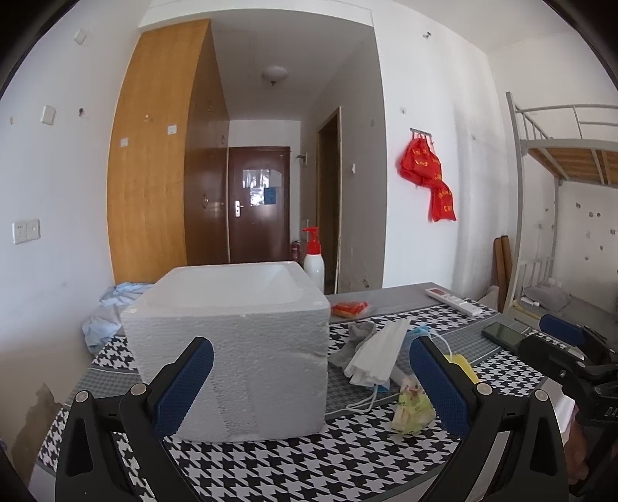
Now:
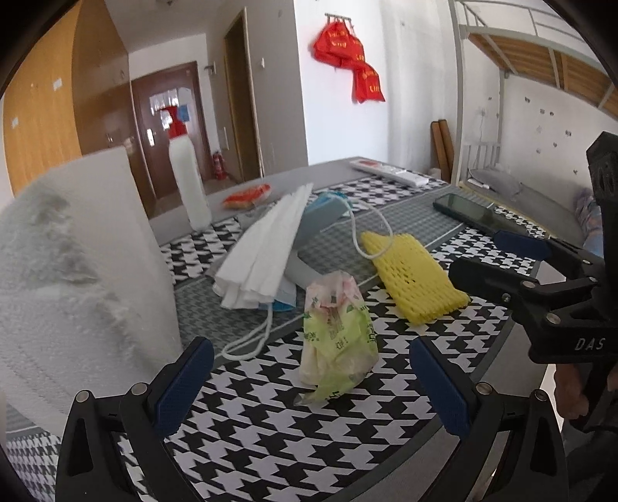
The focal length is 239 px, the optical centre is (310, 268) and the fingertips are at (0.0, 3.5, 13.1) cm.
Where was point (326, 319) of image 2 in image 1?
[410, 397]
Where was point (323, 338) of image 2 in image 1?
[408, 405]
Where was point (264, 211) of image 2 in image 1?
[374, 327]
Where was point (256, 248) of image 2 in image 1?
[376, 352]
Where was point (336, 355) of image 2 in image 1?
[415, 413]
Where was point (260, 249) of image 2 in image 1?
[379, 353]
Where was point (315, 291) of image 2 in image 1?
[407, 381]
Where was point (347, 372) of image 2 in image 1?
[420, 421]
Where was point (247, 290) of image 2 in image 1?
[370, 376]
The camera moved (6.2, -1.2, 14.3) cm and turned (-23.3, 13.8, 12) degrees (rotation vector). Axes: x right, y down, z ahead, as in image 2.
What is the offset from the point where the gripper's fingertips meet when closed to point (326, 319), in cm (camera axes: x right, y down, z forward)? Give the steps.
In image 1: (410, 397)
Lens distortion: too large to triangulate
Estimated depth ~ 15.2 cm
Right of the camera = (x - centre x) * depth / focal length = (326 - 310) * 15.2 / 239 = 1.0 cm
Down from the camera = (y - centre y) * depth / focal length = (319 - 268) * 15.2 / 239 = 3.2 cm
Offset = (right, down, depth) - fingertips = (1.0, 3.2, 15.2) - (0.0, 3.5, 13.1) = (1.0, -0.3, 2.1) cm
Between the fingers? no
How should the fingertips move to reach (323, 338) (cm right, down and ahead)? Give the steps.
In image 1: (408, 405)
Lens distortion: too large to triangulate
Estimated depth ~ 14.2 cm
Right of the camera = (x - centre x) * depth / focal length = (323 - 310) * 14.2 / 239 = 0.8 cm
Down from the camera = (y - centre y) * depth / focal length = (338 - 268) * 14.2 / 239 = 4.2 cm
Offset = (right, down, depth) - fingertips = (0.8, 4.2, 14.2) - (0.0, 3.5, 13.1) = (0.8, 0.7, 1.1) cm
Between the fingers? maybe
